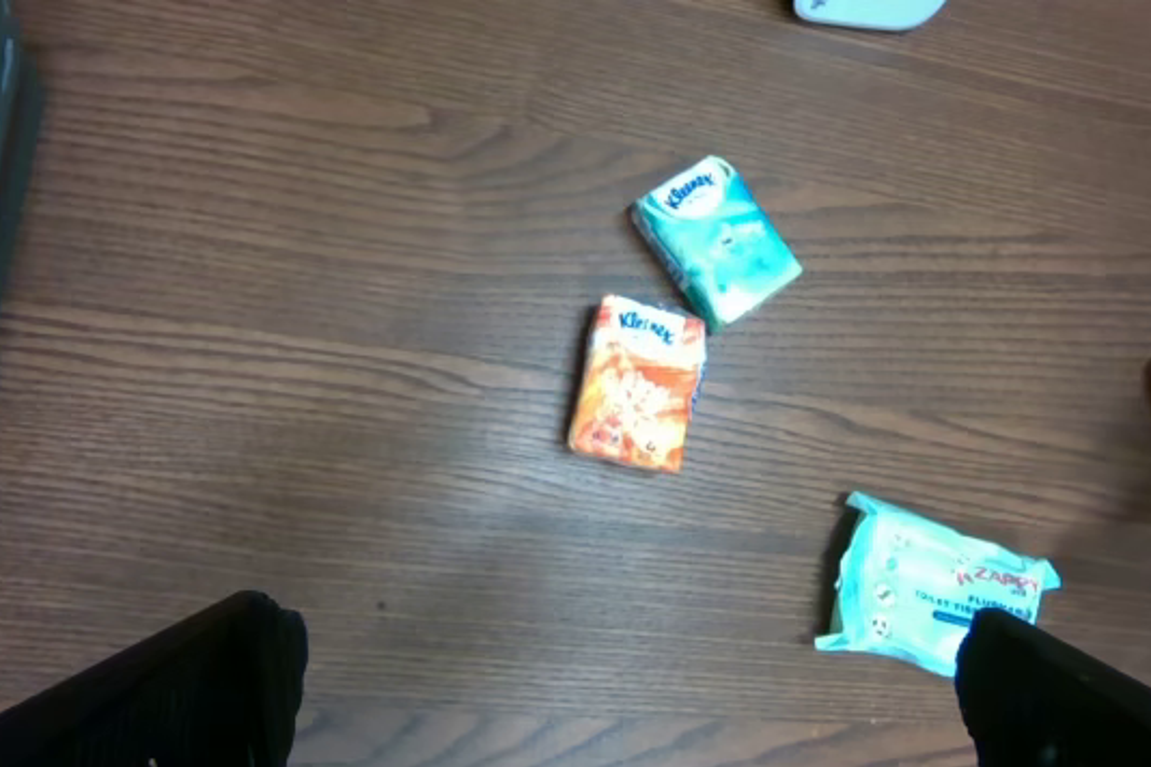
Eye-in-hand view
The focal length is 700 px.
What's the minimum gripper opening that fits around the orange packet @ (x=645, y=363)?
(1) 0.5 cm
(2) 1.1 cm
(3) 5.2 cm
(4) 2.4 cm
(3) 5.2 cm
